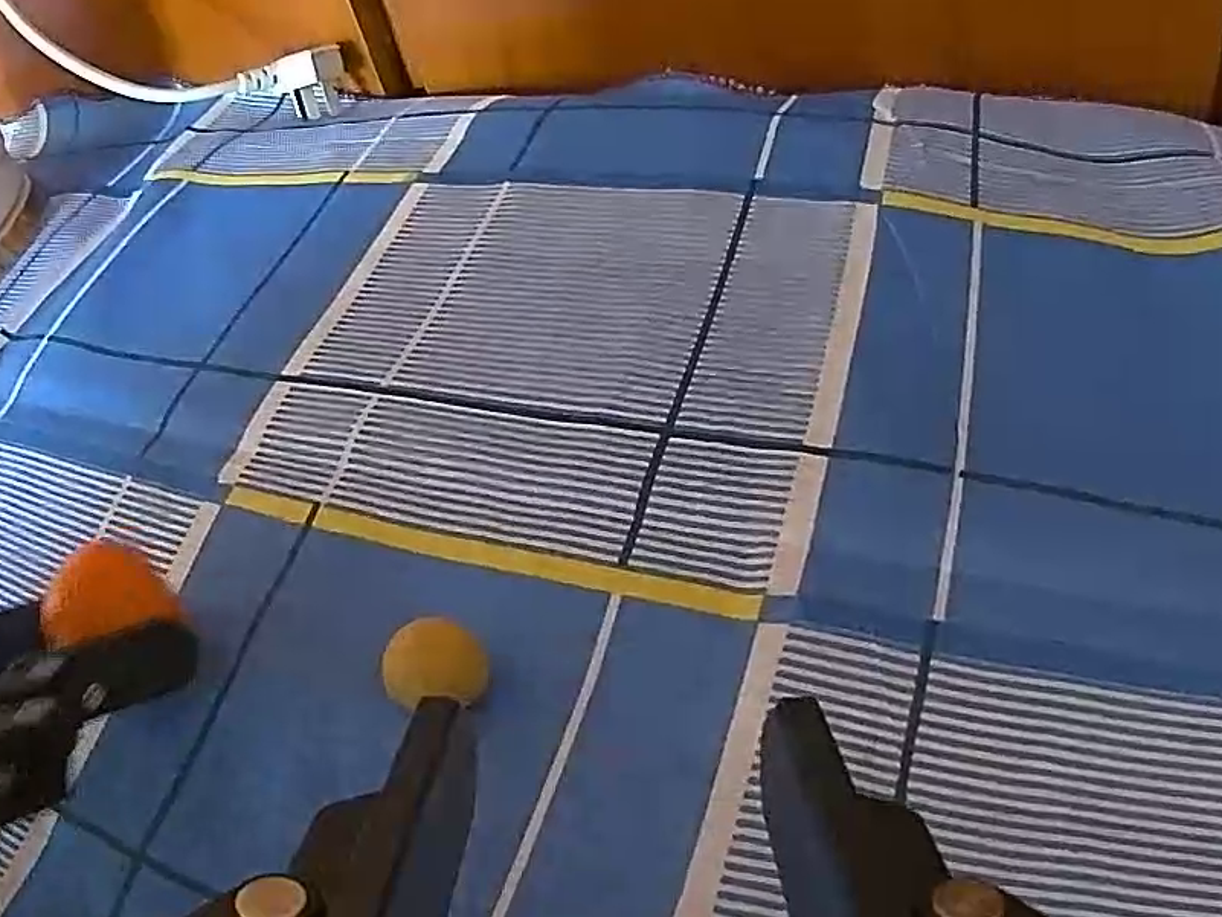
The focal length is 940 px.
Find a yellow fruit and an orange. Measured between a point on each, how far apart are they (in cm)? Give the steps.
Yellow fruit: pixel (435, 662), depth ≈ 20.8 cm
Orange: pixel (112, 591), depth ≈ 21.5 cm
Gap across the image ≈ 8.9 cm
Depth gap = 21.5 - 20.8 = 0.7 cm
Straight-line distance = sqrt(gap across the image^2 + depth gap^2) = sqrt(8.9^2 + 0.7^2) = 8.9 cm
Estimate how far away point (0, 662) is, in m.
0.209
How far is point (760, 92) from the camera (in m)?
0.373
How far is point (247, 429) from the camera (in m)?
0.287
